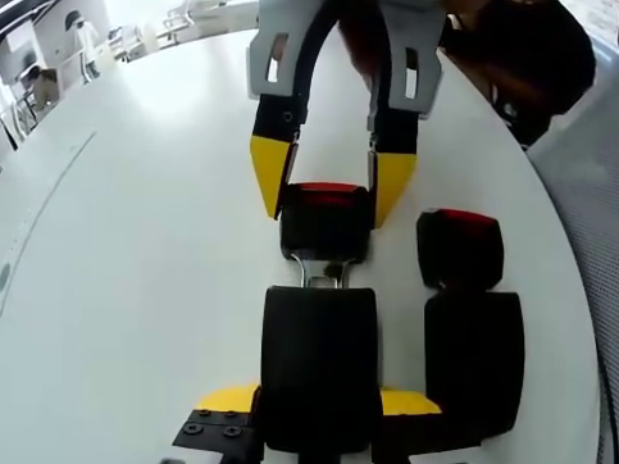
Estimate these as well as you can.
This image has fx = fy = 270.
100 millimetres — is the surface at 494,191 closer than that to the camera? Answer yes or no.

No.

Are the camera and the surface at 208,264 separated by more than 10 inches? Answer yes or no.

No.

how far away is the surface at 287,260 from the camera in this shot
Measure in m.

0.157 metres.

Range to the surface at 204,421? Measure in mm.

68 millimetres.

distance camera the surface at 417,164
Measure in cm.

20.5 centimetres.

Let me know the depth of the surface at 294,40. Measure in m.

0.107 metres.

